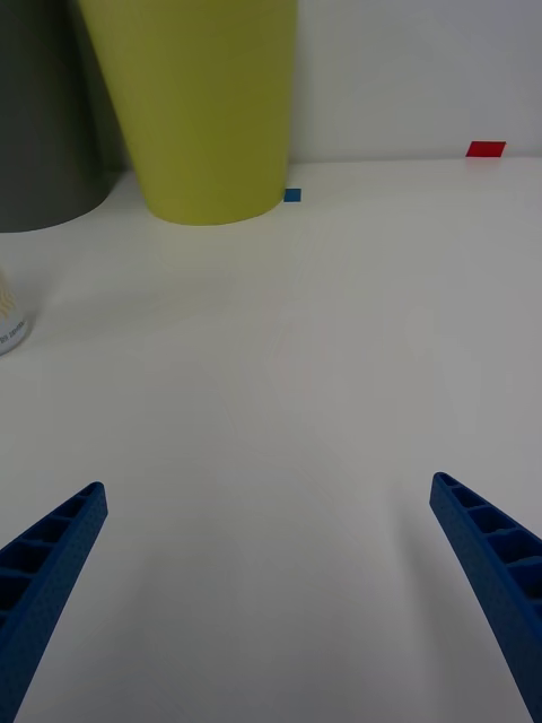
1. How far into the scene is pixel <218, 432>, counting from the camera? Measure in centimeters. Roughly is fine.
~25 cm
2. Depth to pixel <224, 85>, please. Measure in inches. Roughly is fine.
~14 in
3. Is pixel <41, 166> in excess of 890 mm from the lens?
no
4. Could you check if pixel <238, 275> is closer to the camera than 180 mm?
no
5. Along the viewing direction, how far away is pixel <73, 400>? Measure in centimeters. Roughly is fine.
~27 cm
